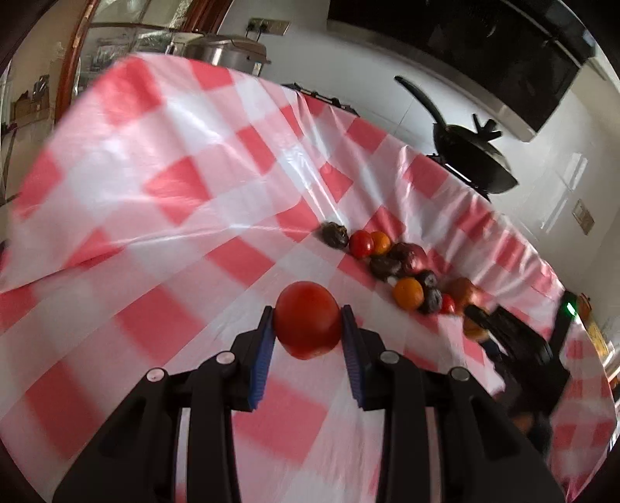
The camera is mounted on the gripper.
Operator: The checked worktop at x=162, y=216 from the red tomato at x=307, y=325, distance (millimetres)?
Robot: 190
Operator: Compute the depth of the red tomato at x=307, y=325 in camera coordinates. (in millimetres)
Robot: 96
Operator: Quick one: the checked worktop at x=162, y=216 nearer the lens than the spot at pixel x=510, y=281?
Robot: yes
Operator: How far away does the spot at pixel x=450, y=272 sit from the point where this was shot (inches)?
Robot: 14.7
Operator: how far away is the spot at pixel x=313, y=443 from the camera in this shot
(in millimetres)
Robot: 132
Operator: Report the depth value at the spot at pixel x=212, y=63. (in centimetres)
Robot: 60.4
